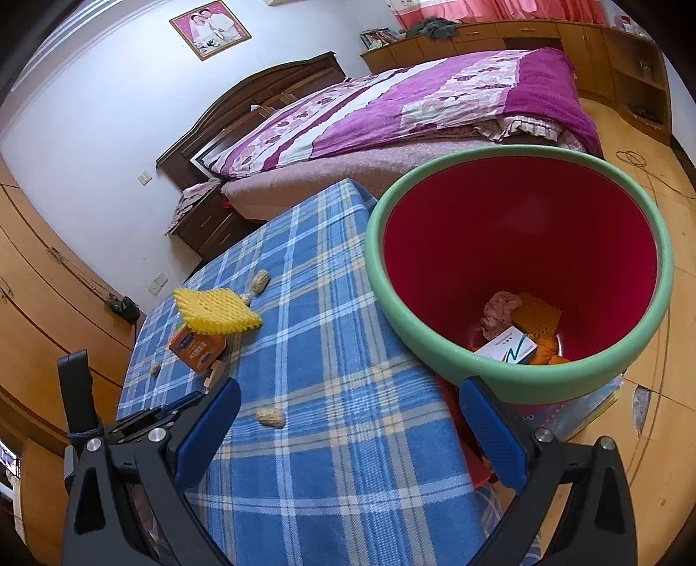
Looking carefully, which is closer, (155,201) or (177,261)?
(155,201)

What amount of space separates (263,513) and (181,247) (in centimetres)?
211.8

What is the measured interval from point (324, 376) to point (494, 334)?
10.38 inches

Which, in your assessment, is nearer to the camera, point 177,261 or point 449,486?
point 449,486

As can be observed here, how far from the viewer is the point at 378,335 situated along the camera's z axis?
194 millimetres

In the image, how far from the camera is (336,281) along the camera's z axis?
254 mm

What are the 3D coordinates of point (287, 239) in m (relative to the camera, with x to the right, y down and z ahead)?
(-0.086, -0.087, 0.357)

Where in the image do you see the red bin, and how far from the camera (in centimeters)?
(522, 383), 10.4 centimeters

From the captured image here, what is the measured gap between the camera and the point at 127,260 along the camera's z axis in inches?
58.19

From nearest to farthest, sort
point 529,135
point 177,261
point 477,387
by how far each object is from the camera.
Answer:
point 477,387 < point 529,135 < point 177,261

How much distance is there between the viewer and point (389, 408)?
6.21 inches

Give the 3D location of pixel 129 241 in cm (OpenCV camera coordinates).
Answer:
(-163.3, -45.3, 145.3)

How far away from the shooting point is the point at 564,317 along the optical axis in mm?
288

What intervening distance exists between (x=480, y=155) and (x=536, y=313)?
9.28 inches

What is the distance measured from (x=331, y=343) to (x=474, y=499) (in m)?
0.155

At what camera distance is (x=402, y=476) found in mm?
127

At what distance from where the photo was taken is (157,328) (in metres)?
0.437

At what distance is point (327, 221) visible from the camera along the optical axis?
33.3 centimetres
